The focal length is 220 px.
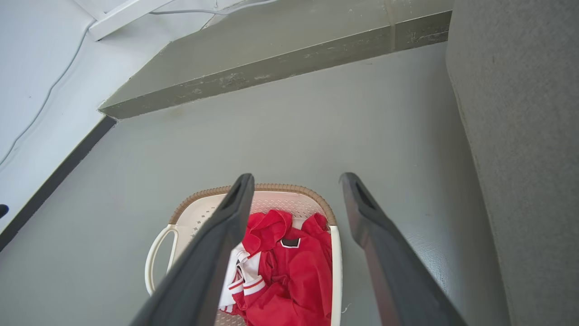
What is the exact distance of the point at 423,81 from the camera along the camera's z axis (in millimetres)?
447

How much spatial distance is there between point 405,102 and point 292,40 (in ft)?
1.009

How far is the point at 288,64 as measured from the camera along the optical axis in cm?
56.0

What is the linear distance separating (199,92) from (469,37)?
25.79 inches

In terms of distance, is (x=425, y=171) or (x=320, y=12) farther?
(x=320, y=12)

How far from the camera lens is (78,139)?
819mm

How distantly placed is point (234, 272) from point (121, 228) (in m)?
0.460

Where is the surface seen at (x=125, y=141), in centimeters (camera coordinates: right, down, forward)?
(-58.4, -7.5, 77.7)

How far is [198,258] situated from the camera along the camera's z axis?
0.064m

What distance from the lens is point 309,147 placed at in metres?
0.487

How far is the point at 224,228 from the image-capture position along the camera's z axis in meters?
0.075

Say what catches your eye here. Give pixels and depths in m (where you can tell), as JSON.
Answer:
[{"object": "basket", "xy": [199, 203], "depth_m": 0.379}, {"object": "cable", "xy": [50, 90]}]

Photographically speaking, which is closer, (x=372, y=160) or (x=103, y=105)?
(x=372, y=160)

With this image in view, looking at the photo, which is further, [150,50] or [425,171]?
[150,50]

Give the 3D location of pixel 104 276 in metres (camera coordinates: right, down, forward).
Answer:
(-0.490, 0.302, 0.565)

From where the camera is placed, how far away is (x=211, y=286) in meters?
0.062

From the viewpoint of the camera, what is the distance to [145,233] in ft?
1.869

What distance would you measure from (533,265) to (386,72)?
0.430 m
